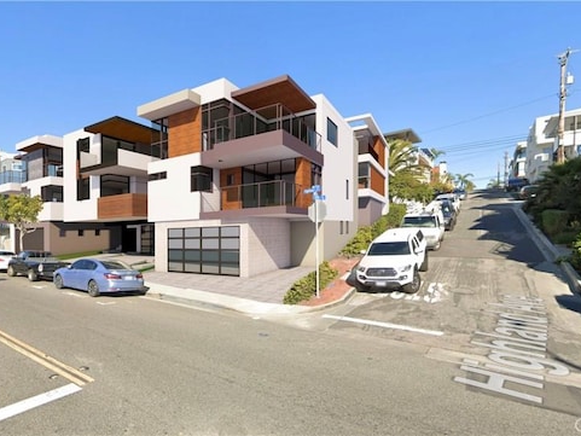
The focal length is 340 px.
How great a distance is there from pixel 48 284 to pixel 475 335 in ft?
58.0

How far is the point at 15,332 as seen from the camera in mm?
7276

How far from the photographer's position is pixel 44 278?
16629 millimetres

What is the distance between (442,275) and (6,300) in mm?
16739

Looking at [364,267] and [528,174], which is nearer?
[364,267]

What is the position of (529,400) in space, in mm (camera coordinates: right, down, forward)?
(3272, 2519, 5014)

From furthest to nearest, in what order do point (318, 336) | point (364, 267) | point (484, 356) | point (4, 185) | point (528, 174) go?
point (528, 174), point (4, 185), point (364, 267), point (318, 336), point (484, 356)

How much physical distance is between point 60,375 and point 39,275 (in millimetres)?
14614

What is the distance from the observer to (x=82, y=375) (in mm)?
5164

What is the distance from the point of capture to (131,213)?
20864mm

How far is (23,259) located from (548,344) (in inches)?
900

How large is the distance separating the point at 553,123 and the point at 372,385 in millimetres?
53346

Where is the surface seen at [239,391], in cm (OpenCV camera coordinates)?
(-75, 252, 483)

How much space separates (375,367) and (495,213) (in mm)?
33545

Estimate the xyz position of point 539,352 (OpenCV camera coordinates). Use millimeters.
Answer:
(4803, 2611, 7091)

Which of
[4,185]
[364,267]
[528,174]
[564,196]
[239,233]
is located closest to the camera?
[364,267]

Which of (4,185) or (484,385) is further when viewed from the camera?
(4,185)

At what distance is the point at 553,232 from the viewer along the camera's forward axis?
2091 centimetres

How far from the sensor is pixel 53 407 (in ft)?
13.6

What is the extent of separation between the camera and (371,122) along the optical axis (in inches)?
1128

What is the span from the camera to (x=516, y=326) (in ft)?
28.8

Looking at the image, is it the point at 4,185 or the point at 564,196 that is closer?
the point at 564,196

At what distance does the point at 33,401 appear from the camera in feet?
14.0
